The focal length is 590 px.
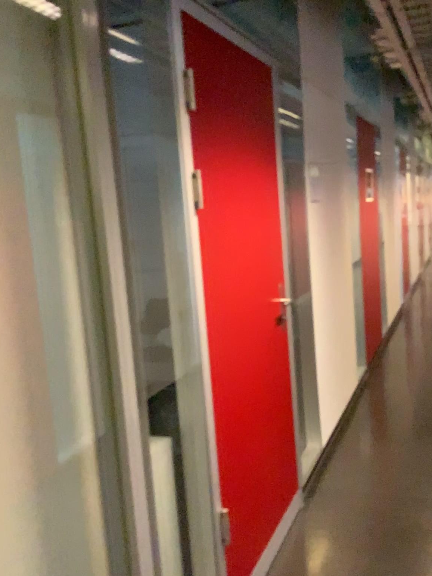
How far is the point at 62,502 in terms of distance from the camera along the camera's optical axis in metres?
1.23

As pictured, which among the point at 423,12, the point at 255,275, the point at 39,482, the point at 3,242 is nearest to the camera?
the point at 3,242

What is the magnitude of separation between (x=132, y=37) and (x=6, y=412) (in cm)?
119

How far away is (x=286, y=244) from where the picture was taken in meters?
3.08

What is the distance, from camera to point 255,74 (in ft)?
8.00

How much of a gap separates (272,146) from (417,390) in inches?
106

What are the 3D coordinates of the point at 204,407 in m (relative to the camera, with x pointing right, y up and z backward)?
(-0.04, -0.38, -1.91)

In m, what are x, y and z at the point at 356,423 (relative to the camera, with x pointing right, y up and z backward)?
(0.93, -0.90, -3.91)

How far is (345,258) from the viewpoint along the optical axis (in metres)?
4.15

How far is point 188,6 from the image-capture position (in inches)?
74.0

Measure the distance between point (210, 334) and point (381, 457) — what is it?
191cm

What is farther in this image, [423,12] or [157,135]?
[423,12]

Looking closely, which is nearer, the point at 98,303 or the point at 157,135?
the point at 98,303

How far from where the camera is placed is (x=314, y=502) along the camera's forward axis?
2941mm

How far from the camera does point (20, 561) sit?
3.65ft

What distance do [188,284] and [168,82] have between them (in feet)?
2.01

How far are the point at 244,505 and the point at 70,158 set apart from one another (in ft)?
5.10

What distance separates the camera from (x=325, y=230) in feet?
11.7

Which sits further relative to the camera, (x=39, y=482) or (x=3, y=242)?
(x=39, y=482)

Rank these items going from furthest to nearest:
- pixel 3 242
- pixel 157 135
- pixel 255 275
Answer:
pixel 255 275 → pixel 157 135 → pixel 3 242

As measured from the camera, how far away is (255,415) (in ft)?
7.73

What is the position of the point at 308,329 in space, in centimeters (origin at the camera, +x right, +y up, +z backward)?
(51, -23, -326)

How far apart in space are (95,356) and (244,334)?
1.08 metres
